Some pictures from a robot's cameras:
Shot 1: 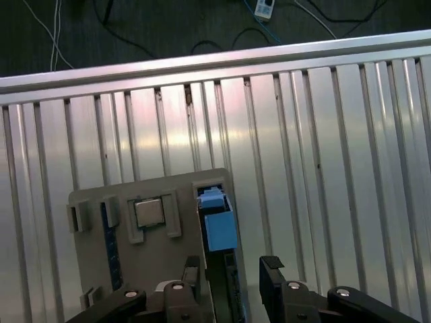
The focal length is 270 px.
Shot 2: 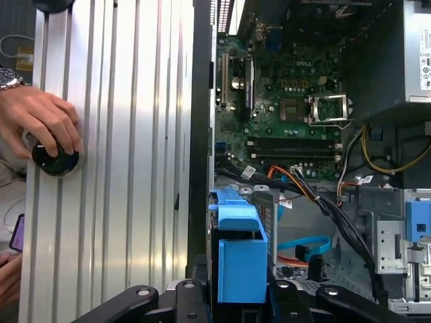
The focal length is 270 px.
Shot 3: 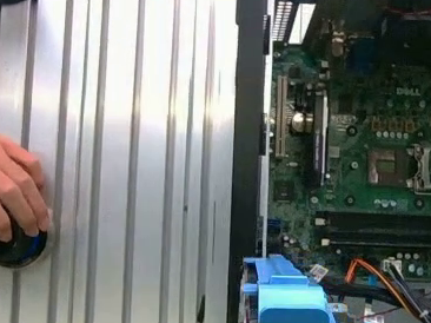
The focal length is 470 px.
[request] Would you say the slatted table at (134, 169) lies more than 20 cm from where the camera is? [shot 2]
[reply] Yes.
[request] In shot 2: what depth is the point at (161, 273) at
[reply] 45 cm.
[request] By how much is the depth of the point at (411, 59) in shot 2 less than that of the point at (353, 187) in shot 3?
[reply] 17 cm.
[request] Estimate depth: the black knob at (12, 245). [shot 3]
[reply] 47 cm.
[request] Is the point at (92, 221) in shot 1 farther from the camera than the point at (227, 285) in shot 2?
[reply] Yes.
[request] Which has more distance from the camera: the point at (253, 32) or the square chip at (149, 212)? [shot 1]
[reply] The point at (253, 32).
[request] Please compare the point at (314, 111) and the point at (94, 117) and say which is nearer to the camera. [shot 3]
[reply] The point at (314, 111).
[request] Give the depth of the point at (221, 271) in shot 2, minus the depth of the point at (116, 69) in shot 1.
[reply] -24 cm.
